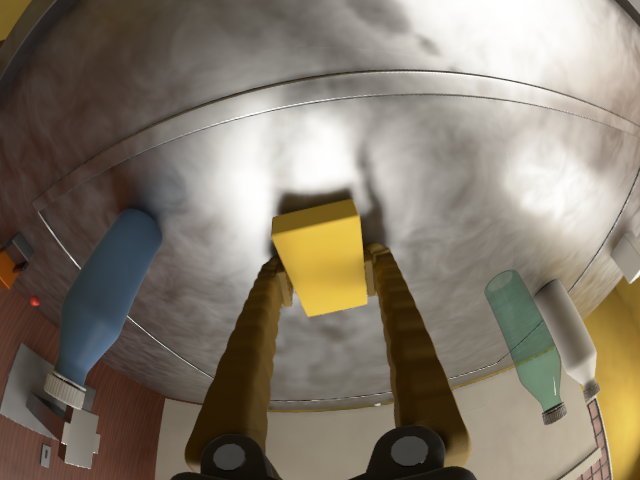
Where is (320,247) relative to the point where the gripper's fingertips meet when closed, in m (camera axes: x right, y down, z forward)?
(-0.006, -0.023, -0.042)

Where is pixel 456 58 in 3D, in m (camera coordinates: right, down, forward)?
(0.093, -0.123, 0.116)

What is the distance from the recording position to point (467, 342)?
451 millimetres

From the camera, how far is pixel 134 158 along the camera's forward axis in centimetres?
15.6

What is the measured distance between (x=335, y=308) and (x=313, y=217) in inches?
4.47

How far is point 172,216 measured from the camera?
19.8 cm

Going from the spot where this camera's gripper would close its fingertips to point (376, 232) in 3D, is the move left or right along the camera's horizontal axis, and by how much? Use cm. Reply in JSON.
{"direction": "right", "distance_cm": 4.5}

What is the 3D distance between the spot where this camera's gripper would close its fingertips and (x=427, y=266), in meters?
0.117

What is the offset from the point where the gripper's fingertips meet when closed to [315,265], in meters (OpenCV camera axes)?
(-0.010, -0.008, -0.029)

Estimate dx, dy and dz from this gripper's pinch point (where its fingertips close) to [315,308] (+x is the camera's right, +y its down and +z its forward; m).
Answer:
(-0.011, 0.041, 0.014)

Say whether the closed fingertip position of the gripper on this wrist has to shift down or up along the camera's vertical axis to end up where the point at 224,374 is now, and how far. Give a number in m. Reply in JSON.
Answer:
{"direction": "down", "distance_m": 0.025}

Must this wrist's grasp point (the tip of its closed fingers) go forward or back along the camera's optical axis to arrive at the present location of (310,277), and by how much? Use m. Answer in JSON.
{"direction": "back", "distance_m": 0.020}

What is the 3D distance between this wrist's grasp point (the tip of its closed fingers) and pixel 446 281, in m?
0.163

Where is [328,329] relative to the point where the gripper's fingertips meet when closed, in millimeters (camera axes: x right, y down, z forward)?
(6, 103, 114)

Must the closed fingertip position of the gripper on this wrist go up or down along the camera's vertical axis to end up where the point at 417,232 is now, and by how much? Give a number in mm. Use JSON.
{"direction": "up", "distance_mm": 36}

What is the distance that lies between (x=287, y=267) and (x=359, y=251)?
6.0 centimetres

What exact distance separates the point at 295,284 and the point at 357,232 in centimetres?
7.5

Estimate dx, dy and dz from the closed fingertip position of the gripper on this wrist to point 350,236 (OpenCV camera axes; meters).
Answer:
(0.017, -0.032, -0.045)

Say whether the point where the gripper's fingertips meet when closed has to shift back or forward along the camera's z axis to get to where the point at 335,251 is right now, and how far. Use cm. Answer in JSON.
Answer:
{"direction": "back", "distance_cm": 3.7}

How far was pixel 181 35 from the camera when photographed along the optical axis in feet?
0.330
